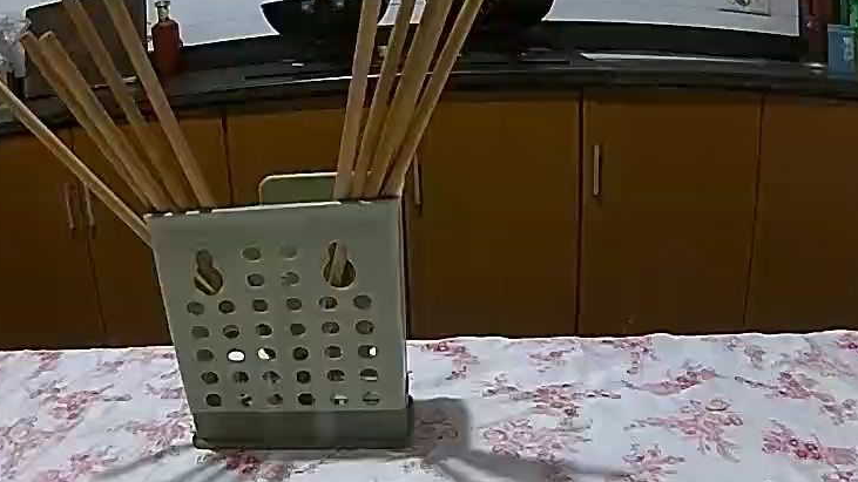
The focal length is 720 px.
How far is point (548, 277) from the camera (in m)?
1.593
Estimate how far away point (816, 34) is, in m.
1.707
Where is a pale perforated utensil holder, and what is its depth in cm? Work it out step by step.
Pixel: (292, 358)
Opposite edges: (171, 332), (403, 320)
Size in the image = √((403 - 171)² + (332 - 320)²) = 232 px
True size ≈ 12.9 cm
Distance from the camera = focal length · true size / size in the image = 720 · 12.9 / 232 = 40.0 cm
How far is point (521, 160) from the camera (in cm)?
148.6
